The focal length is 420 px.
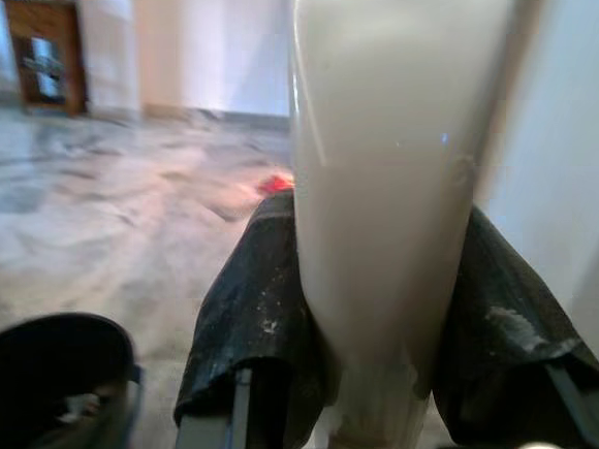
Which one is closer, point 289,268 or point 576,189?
point 289,268

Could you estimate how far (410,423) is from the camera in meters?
0.069

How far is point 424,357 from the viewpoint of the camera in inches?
2.46

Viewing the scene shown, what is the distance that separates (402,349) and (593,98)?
895 millimetres

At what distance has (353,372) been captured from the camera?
0.062 metres

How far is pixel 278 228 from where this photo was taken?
0.214 feet

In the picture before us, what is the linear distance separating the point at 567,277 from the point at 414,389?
86.2 centimetres

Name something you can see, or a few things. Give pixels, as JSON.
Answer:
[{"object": "dustpan handle", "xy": [380, 174]}]

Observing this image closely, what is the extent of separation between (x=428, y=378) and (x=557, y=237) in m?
0.880

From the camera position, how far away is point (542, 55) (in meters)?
0.881

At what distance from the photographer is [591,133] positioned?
2.434ft

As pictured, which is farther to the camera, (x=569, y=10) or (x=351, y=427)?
(x=569, y=10)

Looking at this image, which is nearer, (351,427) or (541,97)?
(351,427)

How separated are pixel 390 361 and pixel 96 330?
843 mm

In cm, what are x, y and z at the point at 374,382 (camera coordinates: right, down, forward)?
(1.1, 2.4, 6.3)

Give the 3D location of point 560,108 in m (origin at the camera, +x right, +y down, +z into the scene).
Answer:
(0.523, -0.232, 0.817)

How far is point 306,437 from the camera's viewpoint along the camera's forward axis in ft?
0.216

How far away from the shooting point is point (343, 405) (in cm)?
6.6
